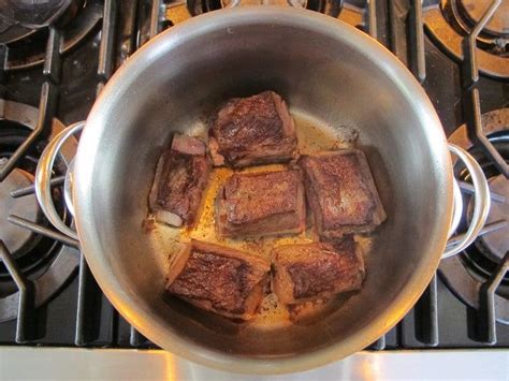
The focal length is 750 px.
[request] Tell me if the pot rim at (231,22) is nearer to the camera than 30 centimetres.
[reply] no
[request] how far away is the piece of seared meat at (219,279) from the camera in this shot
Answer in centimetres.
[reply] 60.3
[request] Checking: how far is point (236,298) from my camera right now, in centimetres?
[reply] 59.7
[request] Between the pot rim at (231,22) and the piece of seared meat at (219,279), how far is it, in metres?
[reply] 0.203
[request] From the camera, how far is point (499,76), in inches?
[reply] 24.7
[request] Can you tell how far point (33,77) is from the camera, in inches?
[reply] 25.1
